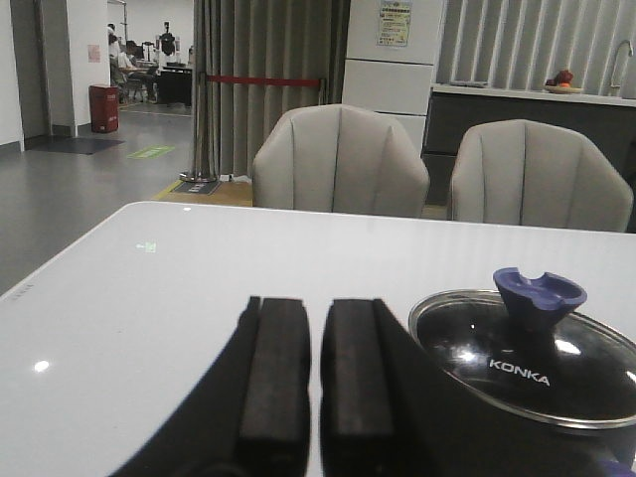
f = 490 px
For this image, determine the depth of point 402,37.
A: 1.51 m B: 3.04 m
B
Looking at this photo, is point 366,232 farther from the camera than the lid at 537,363?
A: Yes B: No
A
Which is the far one, point 446,352 or point 393,36?
A: point 393,36 B: point 446,352
A
Estimate the distance between the camera and point 25,419.
A: 0.25 m B: 0.55 m C: 0.37 m
C
